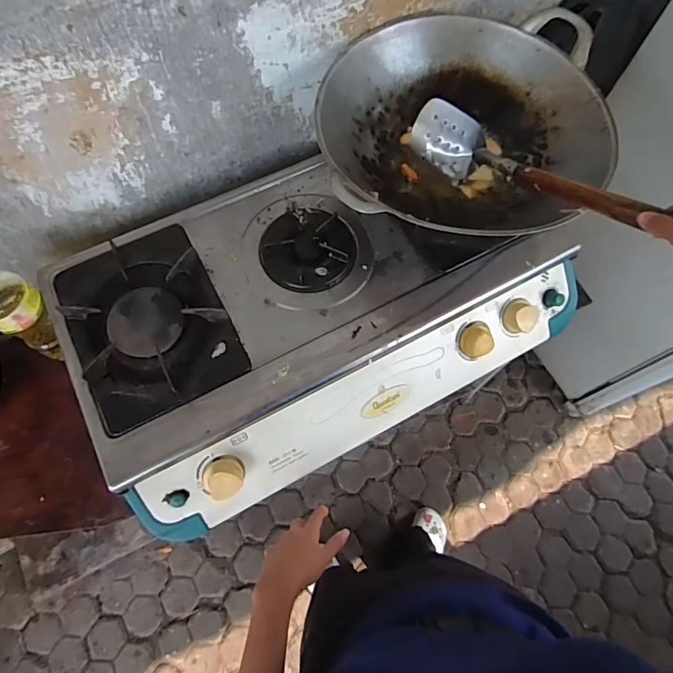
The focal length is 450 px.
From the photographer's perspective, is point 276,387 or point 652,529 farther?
point 652,529

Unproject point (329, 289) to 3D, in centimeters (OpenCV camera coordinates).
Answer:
(-1.0, -6.7, 63.8)

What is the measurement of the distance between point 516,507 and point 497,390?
1.161 ft

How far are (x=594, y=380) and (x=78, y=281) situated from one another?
1.283 m

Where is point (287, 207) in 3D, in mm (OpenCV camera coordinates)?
(-72, -192, 675)

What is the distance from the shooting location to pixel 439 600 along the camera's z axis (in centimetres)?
43.6

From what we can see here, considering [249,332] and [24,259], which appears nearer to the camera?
[249,332]

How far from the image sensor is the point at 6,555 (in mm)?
1245

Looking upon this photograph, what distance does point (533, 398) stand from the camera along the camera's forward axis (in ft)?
4.854

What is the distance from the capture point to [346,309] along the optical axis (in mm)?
625

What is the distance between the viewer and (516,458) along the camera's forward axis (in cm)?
141.9

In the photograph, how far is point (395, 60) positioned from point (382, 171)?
0.165m

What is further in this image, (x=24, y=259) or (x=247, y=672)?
(x=24, y=259)

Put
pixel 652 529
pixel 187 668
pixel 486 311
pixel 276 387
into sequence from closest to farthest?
pixel 276 387 → pixel 486 311 → pixel 187 668 → pixel 652 529

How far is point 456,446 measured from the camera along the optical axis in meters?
1.415

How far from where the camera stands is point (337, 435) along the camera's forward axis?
64.3 cm

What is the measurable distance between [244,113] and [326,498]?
42.68 inches

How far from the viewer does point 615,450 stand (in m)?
1.429

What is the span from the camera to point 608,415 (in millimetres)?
1470

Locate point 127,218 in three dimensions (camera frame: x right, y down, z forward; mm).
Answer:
(-337, -190, 731)

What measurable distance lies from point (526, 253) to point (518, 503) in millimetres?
970

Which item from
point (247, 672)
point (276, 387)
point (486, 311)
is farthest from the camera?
point (486, 311)

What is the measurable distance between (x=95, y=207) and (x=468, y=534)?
4.127 feet
